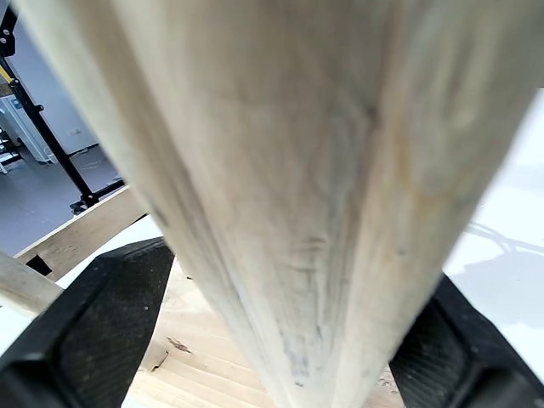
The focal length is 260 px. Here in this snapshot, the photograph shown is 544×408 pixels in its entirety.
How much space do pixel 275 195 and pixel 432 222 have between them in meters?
0.028

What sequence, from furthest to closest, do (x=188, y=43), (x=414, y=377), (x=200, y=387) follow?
(x=200, y=387), (x=414, y=377), (x=188, y=43)

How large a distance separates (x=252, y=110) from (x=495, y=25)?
0.035 m

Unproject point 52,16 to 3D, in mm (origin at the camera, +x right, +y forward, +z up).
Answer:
(-33, 38, 31)

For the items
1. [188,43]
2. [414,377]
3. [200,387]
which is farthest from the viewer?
[200,387]

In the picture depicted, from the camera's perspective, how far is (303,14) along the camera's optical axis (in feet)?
0.110

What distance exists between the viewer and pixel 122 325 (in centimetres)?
6.4

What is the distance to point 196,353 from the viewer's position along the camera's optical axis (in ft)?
0.745

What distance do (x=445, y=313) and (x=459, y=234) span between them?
0.056 feet

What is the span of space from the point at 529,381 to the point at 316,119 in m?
0.057

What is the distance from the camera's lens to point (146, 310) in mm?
74

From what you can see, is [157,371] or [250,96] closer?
[250,96]

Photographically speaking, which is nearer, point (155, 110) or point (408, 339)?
point (155, 110)

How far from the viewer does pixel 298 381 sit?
77 millimetres

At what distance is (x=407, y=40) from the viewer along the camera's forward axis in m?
0.035

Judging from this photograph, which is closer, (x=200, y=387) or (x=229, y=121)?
(x=229, y=121)

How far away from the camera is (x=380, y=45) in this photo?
0.035 m

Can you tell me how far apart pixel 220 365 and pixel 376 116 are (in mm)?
227

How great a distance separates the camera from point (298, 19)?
34 millimetres

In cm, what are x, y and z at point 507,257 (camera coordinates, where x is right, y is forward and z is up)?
(22.7, 24.8, -3.3)

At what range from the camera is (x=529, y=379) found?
0.043m

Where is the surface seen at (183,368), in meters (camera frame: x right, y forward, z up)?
(-0.075, 0.218, -0.123)
